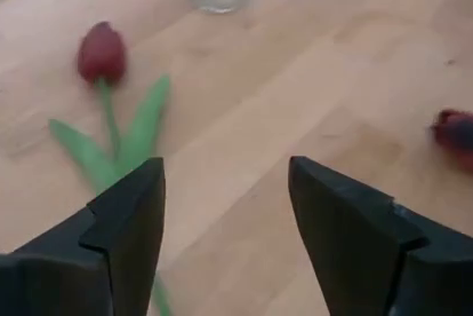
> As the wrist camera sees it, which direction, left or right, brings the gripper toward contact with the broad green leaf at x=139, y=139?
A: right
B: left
B: left
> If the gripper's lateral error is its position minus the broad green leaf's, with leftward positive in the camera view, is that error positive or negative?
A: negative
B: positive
A: negative
